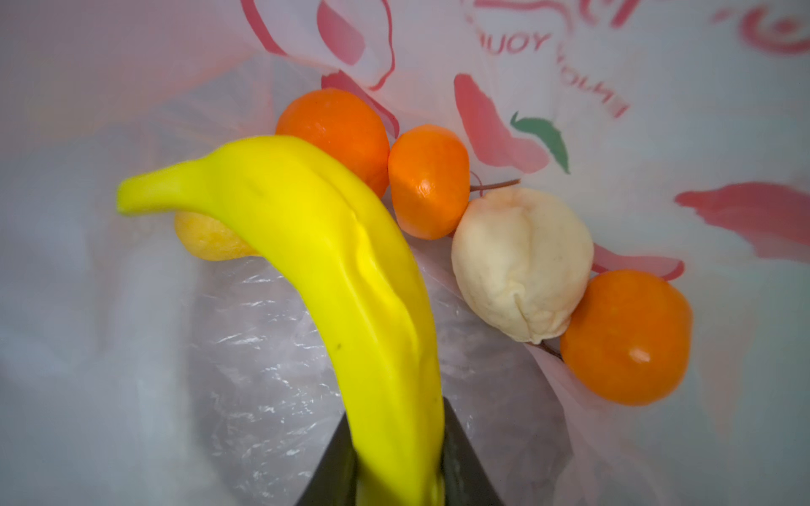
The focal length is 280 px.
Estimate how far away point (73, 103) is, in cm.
23.5
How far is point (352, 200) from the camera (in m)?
0.073
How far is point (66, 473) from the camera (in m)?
0.158
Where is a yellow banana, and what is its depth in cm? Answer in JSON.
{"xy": [293, 203], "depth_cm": 6.9}
